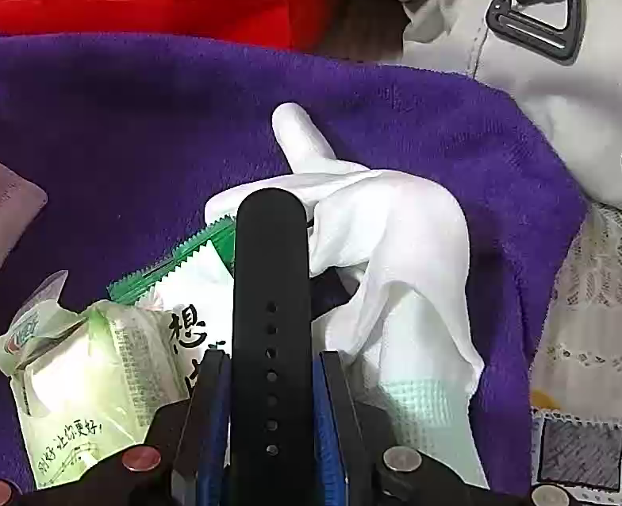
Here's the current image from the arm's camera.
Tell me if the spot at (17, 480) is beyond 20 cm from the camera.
No.
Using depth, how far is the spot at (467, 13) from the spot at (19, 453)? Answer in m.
0.222 m.
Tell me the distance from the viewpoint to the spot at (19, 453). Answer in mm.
139 mm.
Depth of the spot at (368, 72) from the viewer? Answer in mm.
168 mm.
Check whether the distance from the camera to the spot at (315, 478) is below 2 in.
No.
